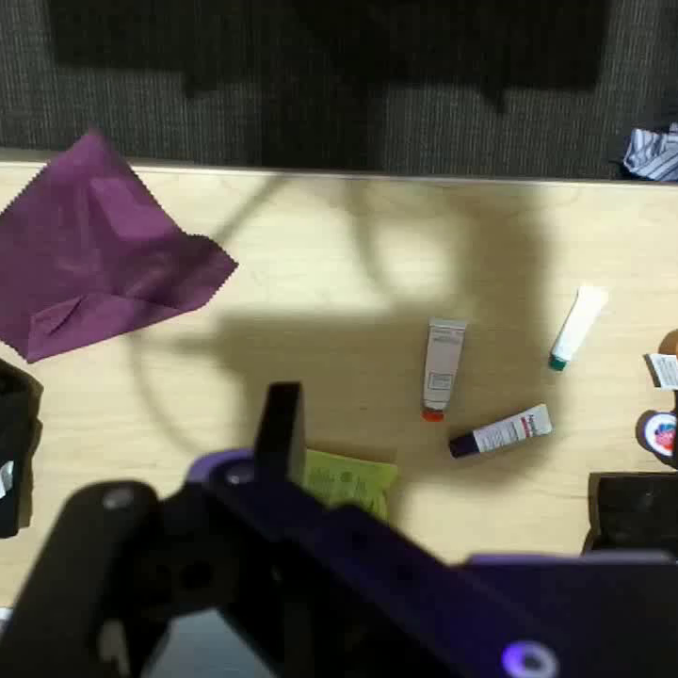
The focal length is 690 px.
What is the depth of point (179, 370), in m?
0.54
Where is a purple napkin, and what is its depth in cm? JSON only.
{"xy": [81, 255], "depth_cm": 49.9}
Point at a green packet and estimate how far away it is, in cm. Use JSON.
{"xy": [345, 480], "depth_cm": 56.5}
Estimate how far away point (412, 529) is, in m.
0.60
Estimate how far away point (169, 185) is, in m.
0.49
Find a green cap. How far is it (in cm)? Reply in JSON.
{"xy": [557, 363], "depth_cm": 54.1}
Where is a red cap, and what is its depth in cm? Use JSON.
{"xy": [434, 414], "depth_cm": 55.4}
